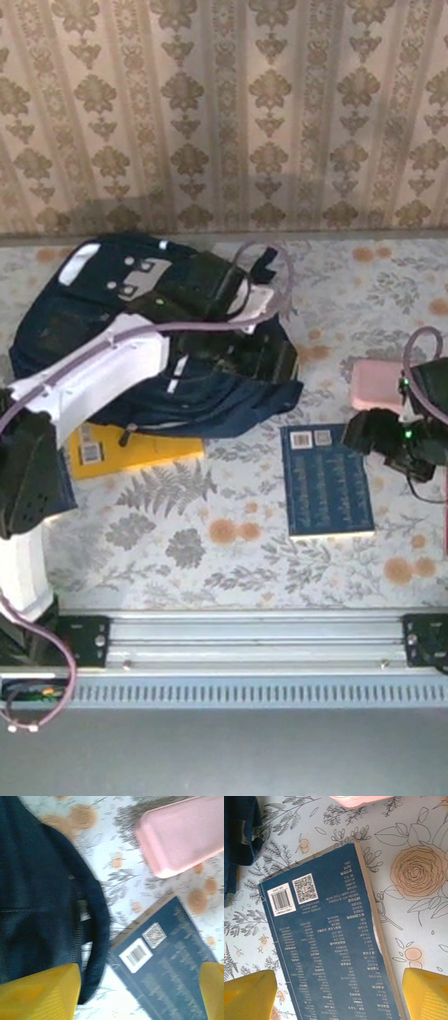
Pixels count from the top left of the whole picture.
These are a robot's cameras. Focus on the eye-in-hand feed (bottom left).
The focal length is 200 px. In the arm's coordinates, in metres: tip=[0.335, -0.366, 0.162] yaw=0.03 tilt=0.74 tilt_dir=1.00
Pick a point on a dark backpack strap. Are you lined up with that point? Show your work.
Dark backpack strap: at (95, 930)
Spot straight below the gripper: (97, 954)
Offset right in the image ≈ -0.001 m
Offset up in the image ≈ 0.019 m
Image right, in the arm's axes = (cos(yaw), sin(yaw)) = (cos(0.03), sin(0.03)) = (1.000, 0.030)
Image up, in the arm's axes = (-sin(yaw), cos(yaw)) = (-0.030, 1.000)
Move = offset right × image right + offset up × image up = -0.001 × (1.000, 0.030) + 0.019 × (-0.030, 1.000) = (-0.002, 0.019) m
Goal = tip + move = (0.335, -0.366) + (-0.002, 0.019) = (0.333, -0.347) m
Length of the move = √((-0.002)² + 0.019²) = 0.019 m
Lined up (within 0.02 m)? 0.019 < 0.02, so yes
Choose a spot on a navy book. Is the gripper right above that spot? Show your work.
Navy book: at (174, 975)
Spot straight below the gripper: (97, 954)
Offset right in the image ≈ 0.122 m
Offset up in the image ≈ -0.043 m
Image right, in the arm's axes = (cos(yaw), sin(yaw)) = (cos(0.03), sin(0.03)) = (1.000, 0.030)
Image up, in the arm's axes = (-sin(yaw), cos(yaw)) = (-0.030, 1.000)
Move = offset right × image right + offset up × image up = 0.122 × (1.000, 0.030) + (-0.043) × (-0.030, 1.000) = (0.123, -0.039) m
Goal = tip + move = (0.335, -0.366) + (0.123, -0.039) = (0.458, -0.405) m
Length of the move = √(0.123² + (-0.039)²) = 0.129 m
Lined up (within 0.02 m)? 0.129 ≥ 0.02, so no
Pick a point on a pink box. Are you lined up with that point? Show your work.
Pink box: at (189, 830)
Spot straight below the gripper: (97, 954)
Offset right in the image ≈ 0.136 m
Offset up in the image ≈ 0.153 m
Image right, in the arm's axes = (cos(yaw), sin(yaw)) = (cos(0.03), sin(0.03)) = (1.000, 0.030)
Image up, in the arm's axes = (-sin(yaw), cos(yaw)) = (-0.030, 1.000)
Move = offset right × image right + offset up × image up = 0.136 × (1.000, 0.030) + 0.153 × (-0.030, 1.000) = (0.131, 0.157) m
Goal = tip + move = (0.335, -0.366) + (0.131, 0.157) = (0.466, -0.209) m
Length of the move = √(0.131² + 0.157²) = 0.204 m
Lined up (within 0.02 m)? 0.204 ≥ 0.02, so no
